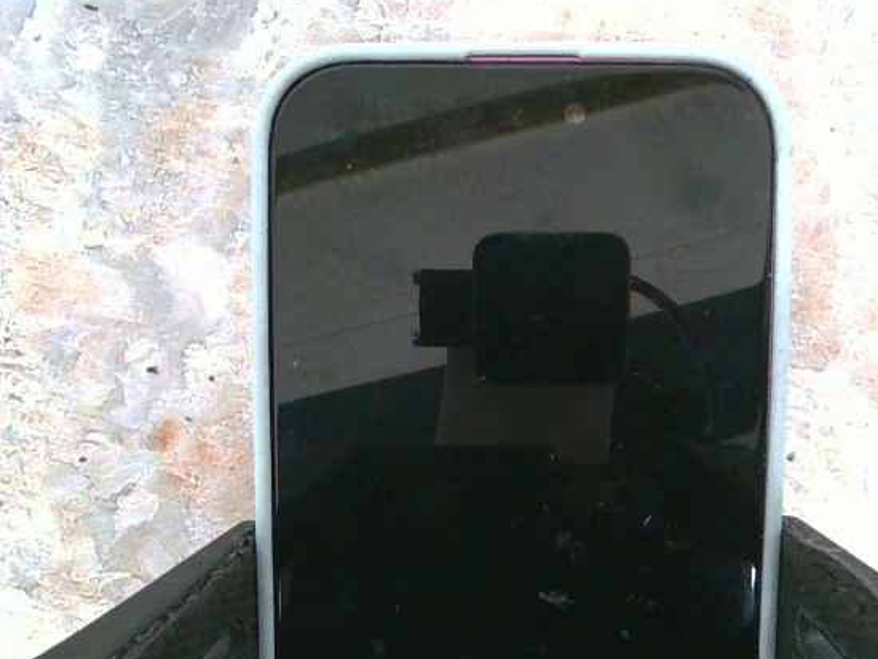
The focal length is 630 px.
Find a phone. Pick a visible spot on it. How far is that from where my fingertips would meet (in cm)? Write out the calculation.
Where the fingertips would meet: pixel (517, 555), depth: about 9.6 cm
Phone: pixel (522, 273), depth: about 8.5 cm
Forward = object depth - fingertip depth = 8.5 - 9.6 = -1.1 cm
Right of the fingertips: about 0.1 cm
Down from the fingertips: about -4.2 cm
Total distance = sqrt(forward^2 + right^2 + down^2) = sqrt((-1.1)^2 + 0.1^2 + (-4.2)^2) = 4.3 cm
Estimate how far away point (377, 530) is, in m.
0.087
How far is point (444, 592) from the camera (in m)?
0.088
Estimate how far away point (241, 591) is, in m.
0.084
